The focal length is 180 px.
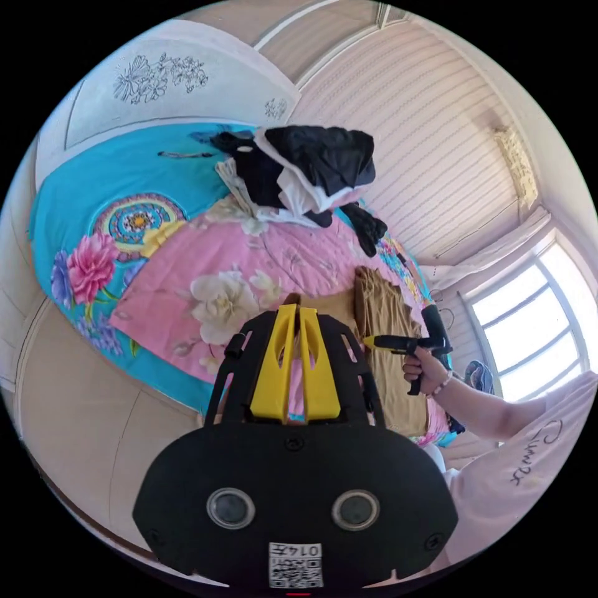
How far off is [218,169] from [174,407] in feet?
2.858

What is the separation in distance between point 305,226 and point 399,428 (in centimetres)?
69.3

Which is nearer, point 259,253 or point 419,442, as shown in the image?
point 259,253

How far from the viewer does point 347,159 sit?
335 mm

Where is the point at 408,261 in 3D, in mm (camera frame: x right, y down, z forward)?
(892, -360, 1289)

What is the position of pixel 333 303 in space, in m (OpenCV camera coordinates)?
(0.078, -0.005, 0.429)

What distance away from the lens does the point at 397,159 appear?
4.072ft

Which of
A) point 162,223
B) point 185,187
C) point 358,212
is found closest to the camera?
point 162,223

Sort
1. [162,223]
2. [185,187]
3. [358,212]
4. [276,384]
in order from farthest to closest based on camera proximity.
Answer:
[358,212] > [185,187] > [162,223] > [276,384]

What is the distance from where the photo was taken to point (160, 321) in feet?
0.633

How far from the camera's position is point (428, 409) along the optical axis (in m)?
0.546

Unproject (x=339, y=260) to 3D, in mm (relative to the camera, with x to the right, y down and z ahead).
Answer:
(125, -149, 570)

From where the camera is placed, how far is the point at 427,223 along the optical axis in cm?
163.4

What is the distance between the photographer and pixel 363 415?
0.058m

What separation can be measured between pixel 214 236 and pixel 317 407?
332 mm

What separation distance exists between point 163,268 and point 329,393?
286 millimetres

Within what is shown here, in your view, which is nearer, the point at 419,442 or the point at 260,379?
the point at 260,379

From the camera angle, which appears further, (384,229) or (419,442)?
(384,229)

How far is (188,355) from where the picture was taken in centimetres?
20.7

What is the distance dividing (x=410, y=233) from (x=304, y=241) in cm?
199.3

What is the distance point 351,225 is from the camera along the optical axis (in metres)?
0.863

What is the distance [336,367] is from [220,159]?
28.24 inches

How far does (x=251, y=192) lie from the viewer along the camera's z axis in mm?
341
